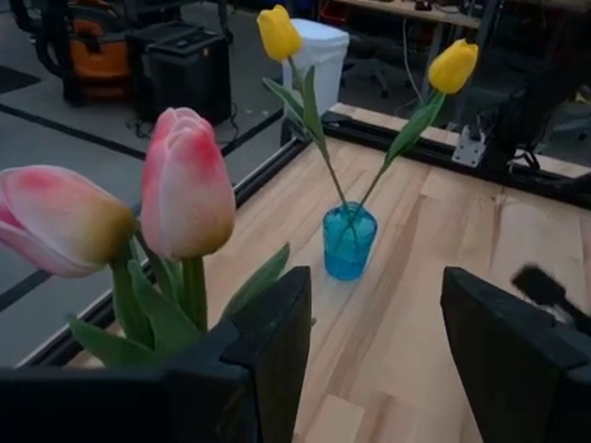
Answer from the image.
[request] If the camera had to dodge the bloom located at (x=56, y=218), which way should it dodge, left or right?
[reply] right
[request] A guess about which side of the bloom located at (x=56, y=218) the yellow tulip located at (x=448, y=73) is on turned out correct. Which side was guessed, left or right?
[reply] right
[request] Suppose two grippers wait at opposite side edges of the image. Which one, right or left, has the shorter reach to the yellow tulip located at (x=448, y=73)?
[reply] right
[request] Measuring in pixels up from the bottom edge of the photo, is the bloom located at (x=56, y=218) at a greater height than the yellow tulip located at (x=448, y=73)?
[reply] no
